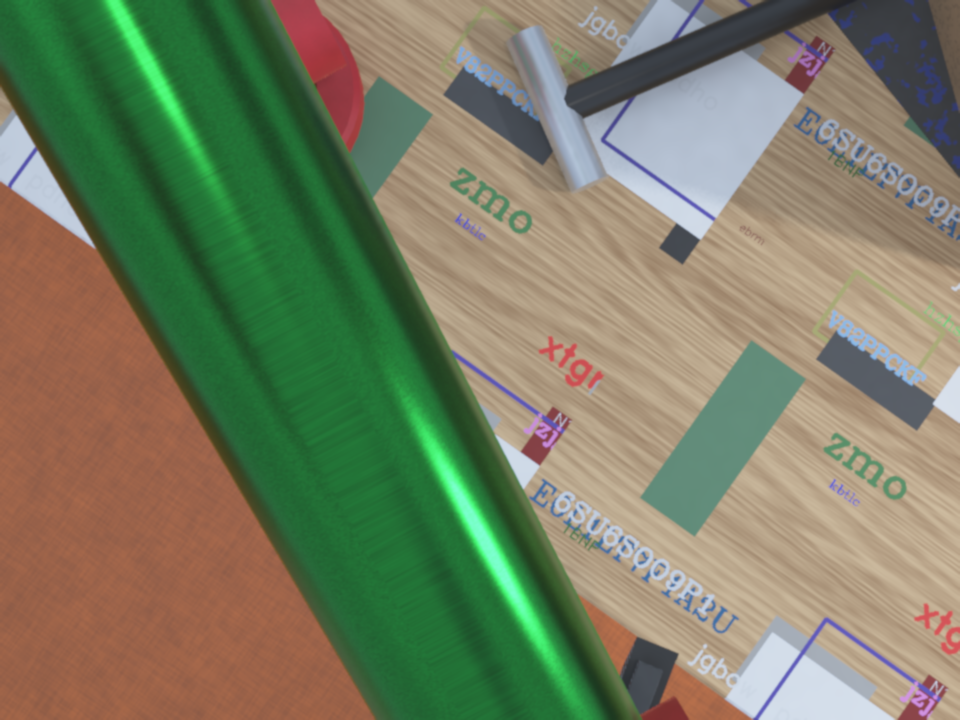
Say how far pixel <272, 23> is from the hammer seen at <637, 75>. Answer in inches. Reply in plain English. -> The Euclidean distance from pixel <272, 23> to the hammer seen at <637, 75> measures 20.4 inches.
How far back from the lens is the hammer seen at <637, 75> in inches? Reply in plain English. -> Seen from the camera, the hammer seen at <637, 75> lies at a depth of 32.4 inches.
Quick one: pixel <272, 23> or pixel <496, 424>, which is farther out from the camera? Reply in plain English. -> Comparing pixel <272, 23> and pixel <496, 424>, the more distant object is pixel <496, 424>.
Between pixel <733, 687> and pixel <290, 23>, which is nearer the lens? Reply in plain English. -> Between pixel <290, 23> and pixel <733, 687>, the lens is nearest to pixel <290, 23>.
